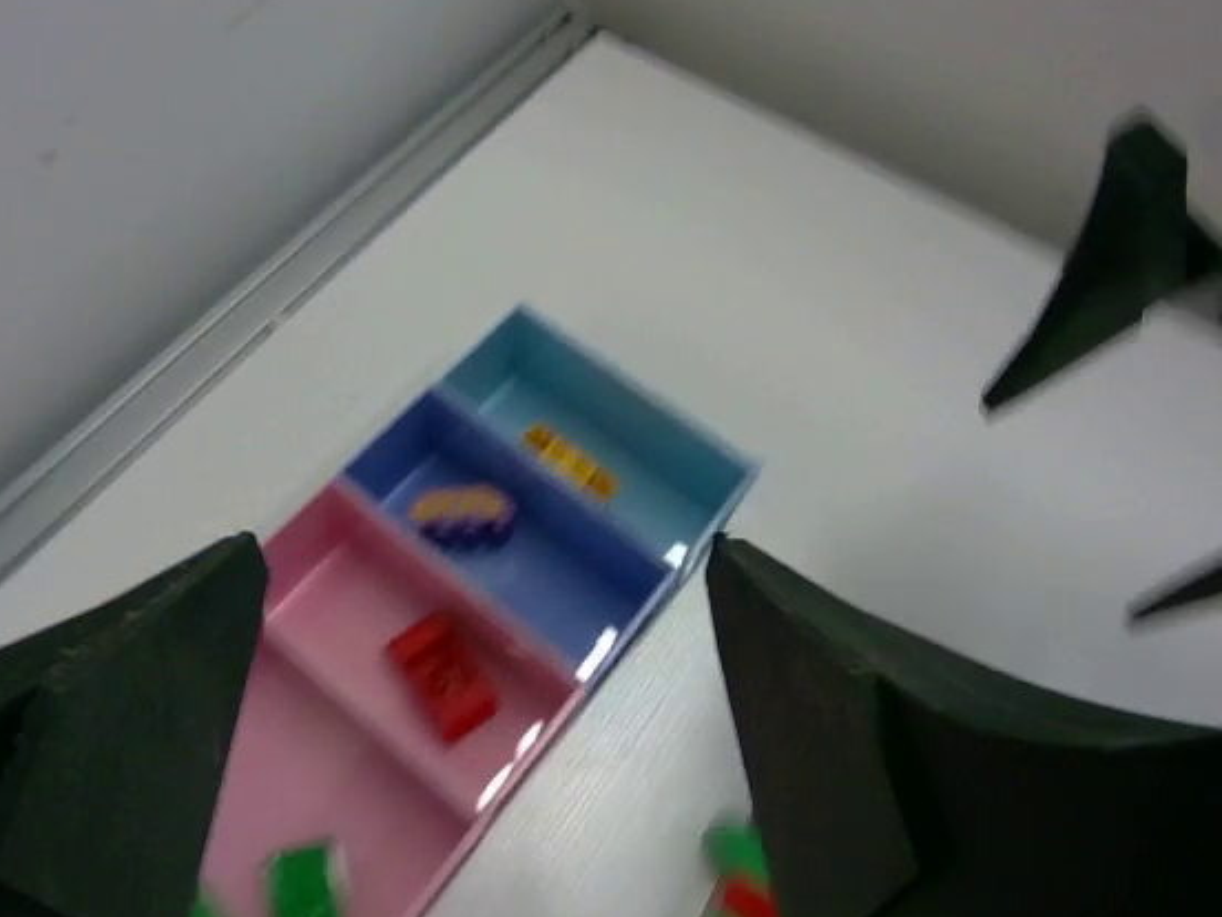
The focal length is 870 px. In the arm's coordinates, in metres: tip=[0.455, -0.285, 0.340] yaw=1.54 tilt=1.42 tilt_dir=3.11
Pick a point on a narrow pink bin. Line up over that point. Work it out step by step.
Narrow pink bin: pixel (339, 758)
Going straight down, the gripper lands at: (503, 834)
Error right in the picture: about -0.084 m
Error up in the picture: about 0.035 m
Picture right, in the arm's axes = (cos(yaw), sin(yaw)) = (cos(1.54), sin(1.54)) = (0.031, 1.000)
Picture up, in the arm's axes = (-sin(yaw), cos(yaw)) = (-1.000, 0.031)
Move = error right * picture right + error up * picture up = -0.084 * (0.031, 1.000) + 0.035 * (-1.000, 0.031) = (-0.038, -0.083) m
Goal = tip + move = (0.455, -0.285) + (-0.038, -0.083) = (0.417, -0.368) m
Distance to move = sqrt((-0.038)^2 + (-0.083)^2) = 0.091 m
Lined up to begin with (within 0.02 m)? 0.091 >= 0.02, so no
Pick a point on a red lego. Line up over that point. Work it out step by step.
Red lego: pixel (432, 654)
Going straight down, the gripper lands at: (503, 834)
Error right in the picture: about -0.038 m
Error up in the picture: about 0.084 m
Picture right, in the arm's axes = (cos(yaw), sin(yaw)) = (cos(1.54), sin(1.54)) = (0.031, 1.000)
Picture up, in the arm's axes = (-sin(yaw), cos(yaw)) = (-1.000, 0.031)
Move = error right * picture right + error up * picture up = -0.038 * (0.031, 1.000) + 0.084 * (-1.000, 0.031) = (-0.085, -0.035) m
Goal = tip + move = (0.455, -0.285) + (-0.085, -0.035) = (0.370, -0.320) m
Distance to move = sqrt((-0.085)^2 + (-0.035)^2) = 0.092 m
Lined up to begin with (within 0.02 m)? 0.092 >= 0.02, so no
